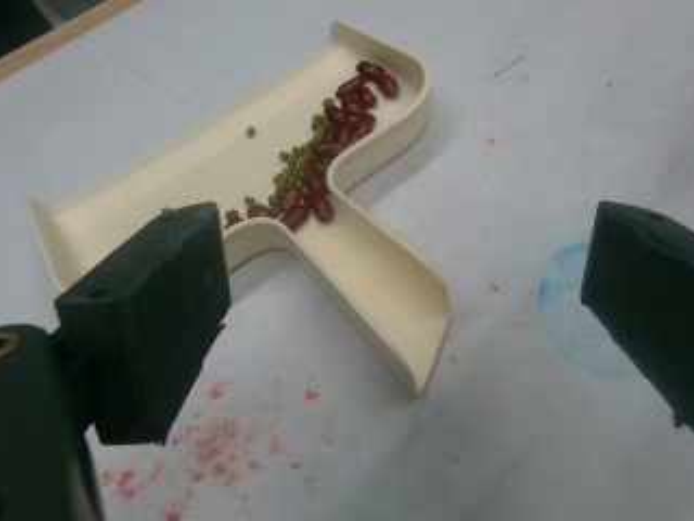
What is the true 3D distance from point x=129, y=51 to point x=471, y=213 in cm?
27.0 cm.
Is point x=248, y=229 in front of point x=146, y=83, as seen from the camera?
Yes.
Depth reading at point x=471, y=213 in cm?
17.5 cm.
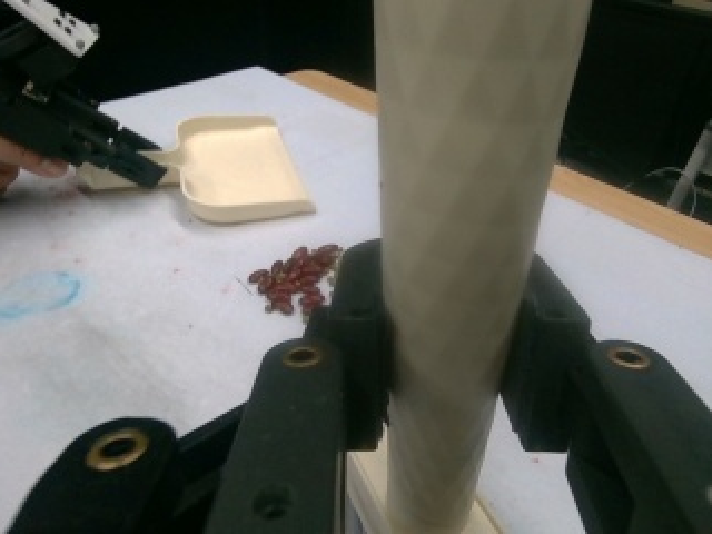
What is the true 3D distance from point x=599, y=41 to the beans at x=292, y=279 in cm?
168.8 cm.
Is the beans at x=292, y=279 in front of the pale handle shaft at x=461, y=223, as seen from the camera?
No.
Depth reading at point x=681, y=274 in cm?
35.8 cm.
